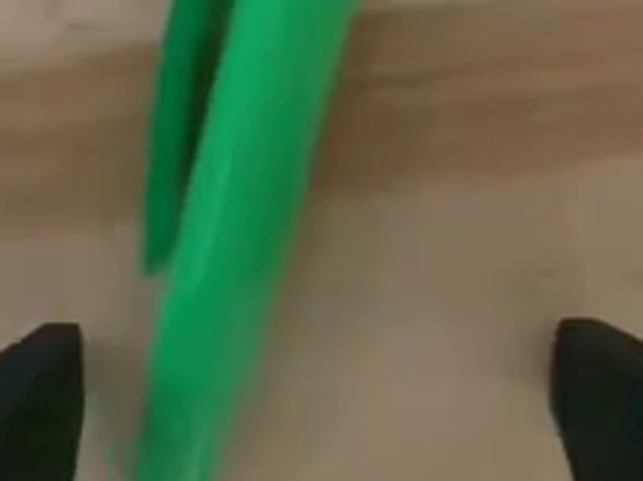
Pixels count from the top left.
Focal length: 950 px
From the viewpoint of this photo, the green marker at pixel (262, 98) is 0.095 m away.
The distance from the camera to the spot at (620, 77) comes out to 0.105 m.
The camera is separated from the spot at (509, 280) by 0.112 m.
The scene depth at the spot at (30, 233) is 0.107 m.
